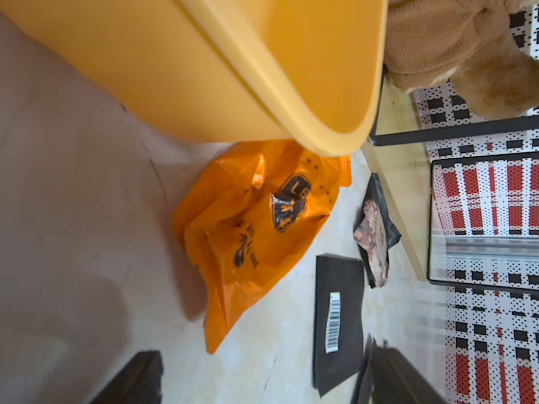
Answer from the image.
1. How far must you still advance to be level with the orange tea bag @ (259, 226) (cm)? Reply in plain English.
Looking down the gripper's axis, the fingertips are behind the orange tea bag @ (259, 226) by 5.4 cm.
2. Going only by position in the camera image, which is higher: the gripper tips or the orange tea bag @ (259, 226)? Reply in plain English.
The orange tea bag @ (259, 226) is higher in the camera image.
